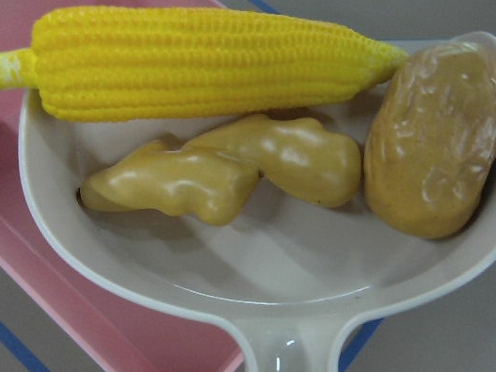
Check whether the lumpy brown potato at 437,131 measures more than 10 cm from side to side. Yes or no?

no

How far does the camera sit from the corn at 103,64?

The camera is 16.5 cm from the corn at 103,64.

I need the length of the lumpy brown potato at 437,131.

About 7.9 cm.

